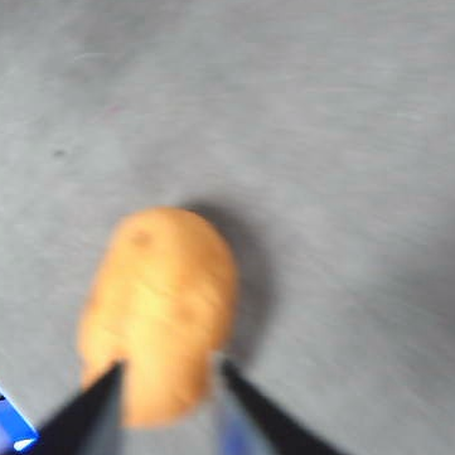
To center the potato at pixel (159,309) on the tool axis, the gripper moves 0.006 m to the left and 0.022 m down.
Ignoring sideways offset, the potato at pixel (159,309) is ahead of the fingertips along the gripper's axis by 0.080 m.
